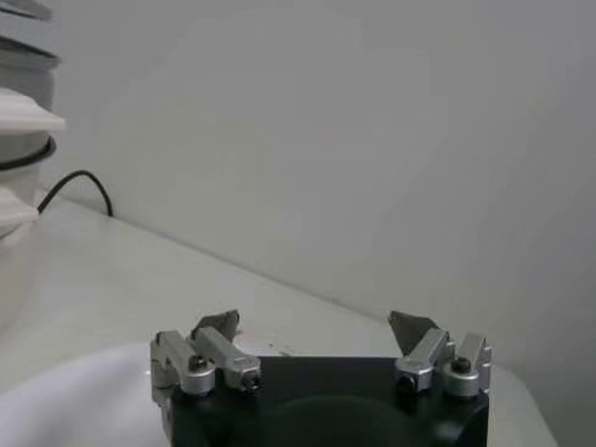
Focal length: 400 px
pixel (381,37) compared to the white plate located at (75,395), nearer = the white plate located at (75,395)
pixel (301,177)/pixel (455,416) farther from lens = pixel (301,177)
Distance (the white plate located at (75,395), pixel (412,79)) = 0.449 m
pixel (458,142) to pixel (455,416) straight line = 0.410 m
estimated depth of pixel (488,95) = 0.448 m
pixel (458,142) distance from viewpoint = 0.467 m
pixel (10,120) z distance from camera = 0.208 m
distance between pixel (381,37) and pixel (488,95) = 0.139 m
